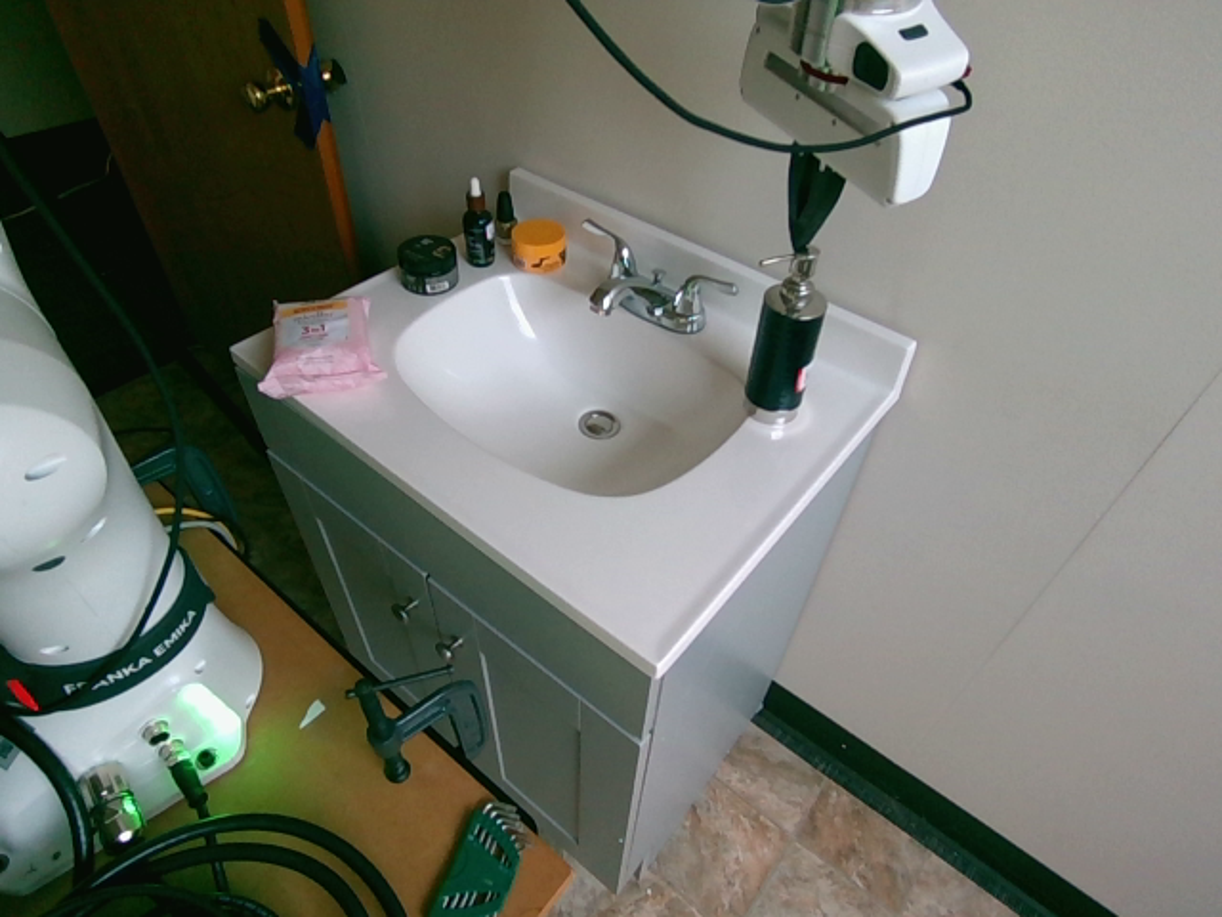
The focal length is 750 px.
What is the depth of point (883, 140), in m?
0.530
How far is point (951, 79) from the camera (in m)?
0.495
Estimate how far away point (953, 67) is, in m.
0.489
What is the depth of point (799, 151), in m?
0.621
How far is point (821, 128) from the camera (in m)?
0.578
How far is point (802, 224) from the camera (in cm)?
65.1
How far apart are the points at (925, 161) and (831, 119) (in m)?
0.083
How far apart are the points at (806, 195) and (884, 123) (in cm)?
11.1
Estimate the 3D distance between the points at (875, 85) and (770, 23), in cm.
13.4
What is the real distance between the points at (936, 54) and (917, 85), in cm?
2.4
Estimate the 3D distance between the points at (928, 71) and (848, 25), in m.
0.061
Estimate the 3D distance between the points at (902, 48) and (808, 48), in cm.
6.9
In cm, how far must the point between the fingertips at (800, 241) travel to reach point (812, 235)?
1.5
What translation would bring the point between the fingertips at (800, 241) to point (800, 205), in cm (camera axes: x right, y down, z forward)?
-0.9, -2.1, -3.5
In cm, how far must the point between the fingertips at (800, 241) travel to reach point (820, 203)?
5.4
